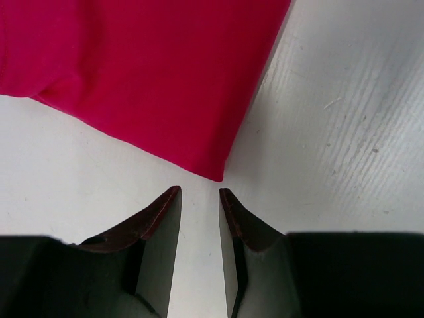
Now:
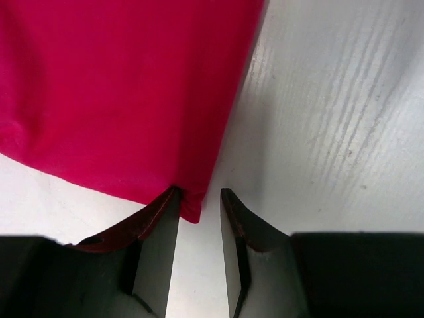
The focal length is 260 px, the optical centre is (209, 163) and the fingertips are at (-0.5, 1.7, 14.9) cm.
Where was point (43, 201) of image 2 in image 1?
[78, 160]
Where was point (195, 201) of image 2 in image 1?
[219, 161]
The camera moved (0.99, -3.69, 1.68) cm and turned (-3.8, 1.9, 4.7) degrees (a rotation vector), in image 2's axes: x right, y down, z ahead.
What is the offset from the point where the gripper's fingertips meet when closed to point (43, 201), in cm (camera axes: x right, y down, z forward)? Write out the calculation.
In image 1: (78, 160)
Lens distortion: small
Corrected for the turn = (78, 160) rotated by (3.8, -1.9, -4.7) degrees = (66, 154)
Parallax in y = 154 − 201 = -47 px
Pixels from centre = 154 − 163 = -9 px
Depth = (focal length × move down − pixels from centre × move ahead) ÷ parallax = (260 × (-3.69) − (-9) × 1.68) ÷ (-47) = (-959.4 − (-15.12)) ÷ (-47) = -944.28 ÷ (-47) = 20.1 cm
Right of the camera ≈ -13.0 cm
Down from the camera ≈ 3.0 cm
Offset = (right, down, depth) − fingertips = (-13.0, 3.0, 20.1) − (-0.5, 1.7, 14.9) = (-12.5, 1.3, 5.2) cm
Between the fingers? no
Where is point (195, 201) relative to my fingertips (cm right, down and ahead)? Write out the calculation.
In image 1: (219, 161)
Lens distortion: small
Corrected for the turn = (219, 161) rotated by (3.8, -1.9, -4.7) degrees = (209, 143)
Parallax in y = 143 − 201 = -58 px
Pixels from centre = 143 − 163 = -20 px
Depth = (focal length × move down − pixels from centre × move ahead) ÷ parallax = (260 × (-3.69) − (-20) × 1.68) ÷ (-58) = (-959.4 − (-33.6)) ÷ (-58) = -925.8 ÷ (-58) = 16.0 cm
Right of the camera = (x − centre x) × depth ÷ focal length = (195 − 209) × 16.0 ÷ 260 = -0.9 cm
Down from the camera = (y − centre y) × depth ÷ focal length = (201 − 163) × 16.0 ÷ 260 = 2.3 cm
Offset = (right, down, depth) − fingertips = (-0.9, 2.3, 16.0) − (-0.5, 1.7, 14.9) = (-0.4, 0.6, 1.1) cm
Between the fingers? maybe
